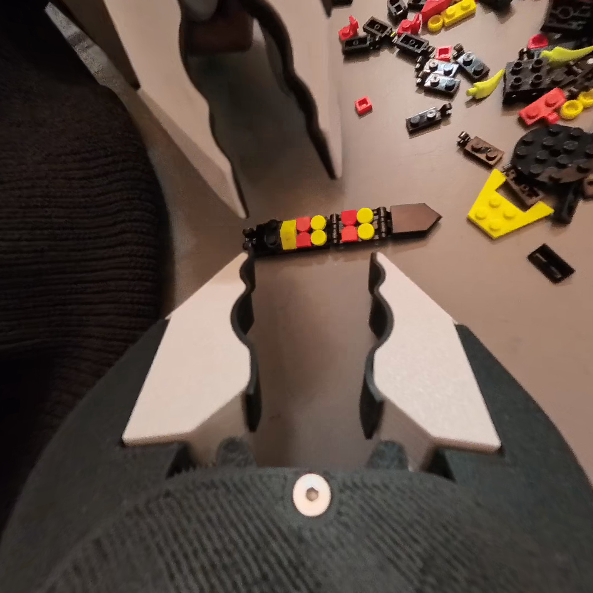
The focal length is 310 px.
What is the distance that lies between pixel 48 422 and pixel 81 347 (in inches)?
1.47

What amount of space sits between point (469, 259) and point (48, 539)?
157mm

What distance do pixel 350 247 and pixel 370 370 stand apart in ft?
0.310

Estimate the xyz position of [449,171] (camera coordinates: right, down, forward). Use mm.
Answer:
(77, -63, 147)

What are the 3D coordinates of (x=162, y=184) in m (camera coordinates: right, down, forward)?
(-0.089, -0.077, 0.211)

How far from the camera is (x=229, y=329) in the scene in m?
0.090

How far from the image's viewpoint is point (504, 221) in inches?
5.21

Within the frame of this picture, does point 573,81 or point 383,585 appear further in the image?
point 573,81

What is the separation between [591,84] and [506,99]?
0.032 m

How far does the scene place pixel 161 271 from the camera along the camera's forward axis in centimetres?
20.2

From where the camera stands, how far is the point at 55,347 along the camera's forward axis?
16.4cm

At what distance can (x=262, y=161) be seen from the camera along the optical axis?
18.8 centimetres

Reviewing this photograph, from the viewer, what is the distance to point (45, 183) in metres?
0.167

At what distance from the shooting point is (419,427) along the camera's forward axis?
6.4 cm

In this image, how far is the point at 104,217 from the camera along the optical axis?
176mm

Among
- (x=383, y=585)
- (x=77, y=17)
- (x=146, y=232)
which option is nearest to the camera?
(x=383, y=585)

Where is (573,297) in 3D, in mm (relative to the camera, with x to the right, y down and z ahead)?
(116, 0, 123)

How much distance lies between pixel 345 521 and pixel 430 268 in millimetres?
122

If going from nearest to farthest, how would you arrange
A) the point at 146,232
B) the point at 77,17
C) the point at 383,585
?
the point at 383,585 < the point at 77,17 < the point at 146,232

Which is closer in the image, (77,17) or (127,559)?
(127,559)

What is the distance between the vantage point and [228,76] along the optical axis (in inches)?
8.14

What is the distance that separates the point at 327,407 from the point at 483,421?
0.096 metres
